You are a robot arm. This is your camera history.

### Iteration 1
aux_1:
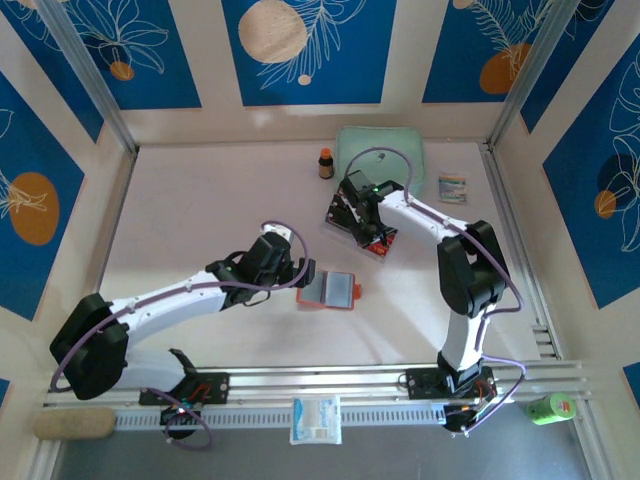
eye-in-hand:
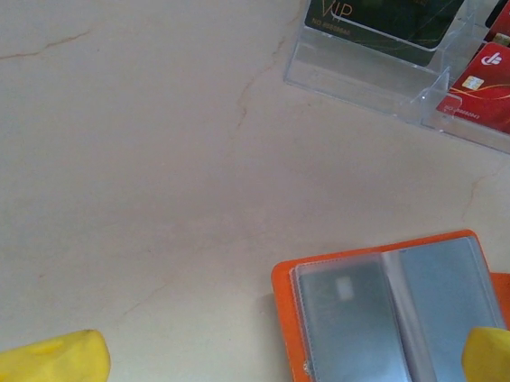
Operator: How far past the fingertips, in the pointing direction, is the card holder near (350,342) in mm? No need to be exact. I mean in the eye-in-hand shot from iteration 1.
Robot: 61 mm

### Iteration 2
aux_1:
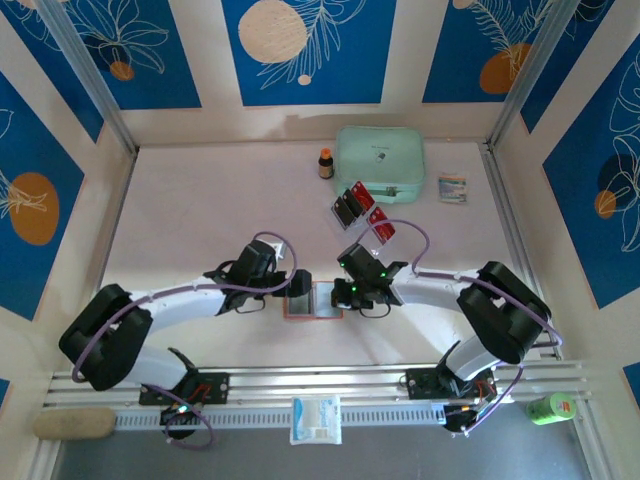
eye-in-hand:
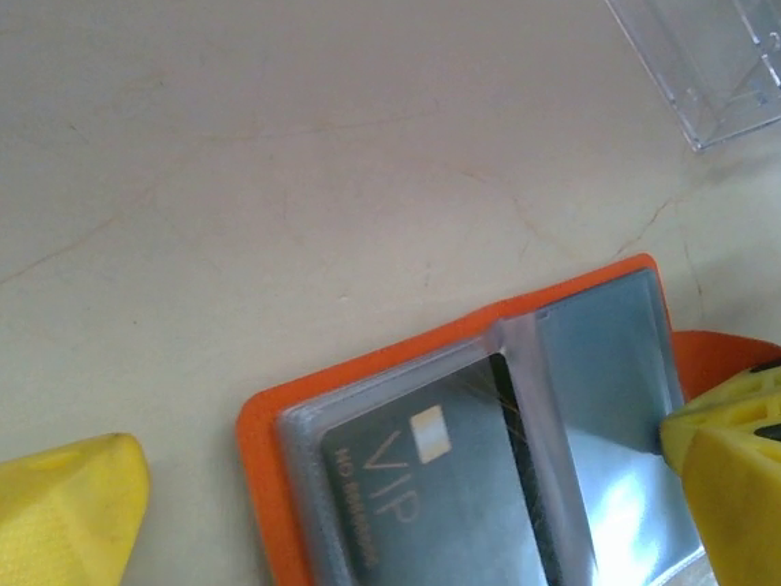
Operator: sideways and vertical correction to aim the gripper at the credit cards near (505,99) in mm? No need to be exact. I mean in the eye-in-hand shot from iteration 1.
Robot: right 151 mm / up 40 mm
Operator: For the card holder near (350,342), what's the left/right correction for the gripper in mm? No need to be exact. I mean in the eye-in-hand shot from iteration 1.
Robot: right 33 mm
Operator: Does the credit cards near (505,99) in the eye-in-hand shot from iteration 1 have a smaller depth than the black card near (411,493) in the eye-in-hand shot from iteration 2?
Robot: no
